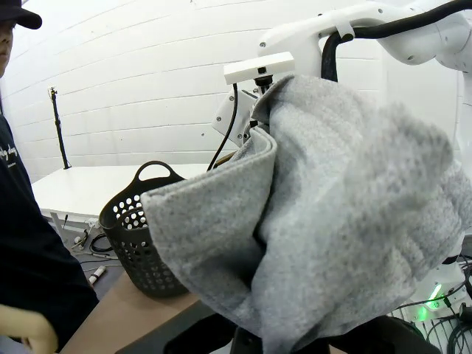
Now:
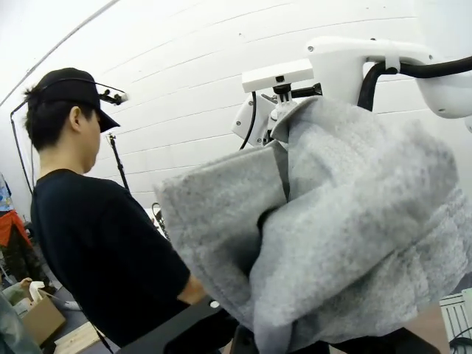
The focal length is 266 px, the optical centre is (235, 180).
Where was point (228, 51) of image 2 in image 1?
[177, 17]
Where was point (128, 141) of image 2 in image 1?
[70, 102]
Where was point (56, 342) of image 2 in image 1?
out of view
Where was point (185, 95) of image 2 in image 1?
[130, 57]
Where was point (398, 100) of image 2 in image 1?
[343, 80]
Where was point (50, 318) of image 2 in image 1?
out of view
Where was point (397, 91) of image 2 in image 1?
[344, 70]
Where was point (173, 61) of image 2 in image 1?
[124, 24]
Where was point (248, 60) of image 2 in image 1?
[196, 27]
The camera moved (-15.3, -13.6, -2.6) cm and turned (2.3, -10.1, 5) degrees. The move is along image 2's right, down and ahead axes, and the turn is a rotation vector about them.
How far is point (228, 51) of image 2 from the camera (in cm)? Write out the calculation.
Same point in image 1: (177, 17)
Lens distortion: too large to triangulate
Estimated depth ~ 164.3 cm
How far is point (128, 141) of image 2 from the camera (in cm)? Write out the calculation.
Same point in image 1: (70, 102)
Lens distortion: too large to triangulate
Estimated depth ~ 215.8 cm
